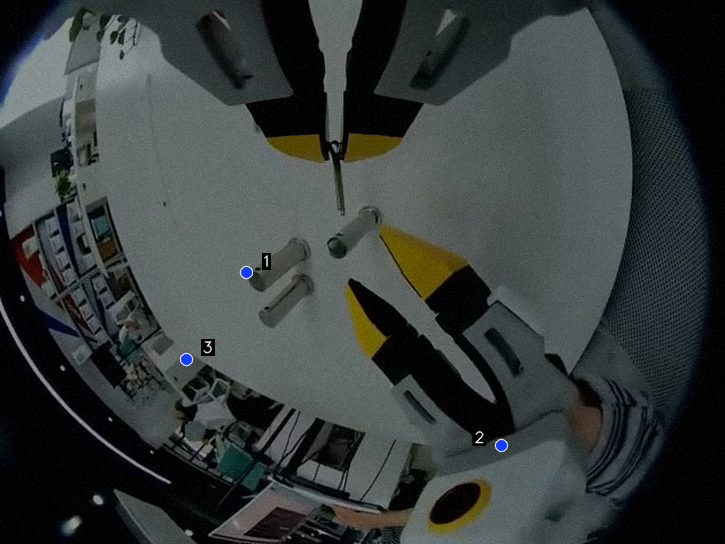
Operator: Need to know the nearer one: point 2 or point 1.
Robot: Point 2
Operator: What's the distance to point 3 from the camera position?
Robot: 98 inches
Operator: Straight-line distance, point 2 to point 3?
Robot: 137 inches
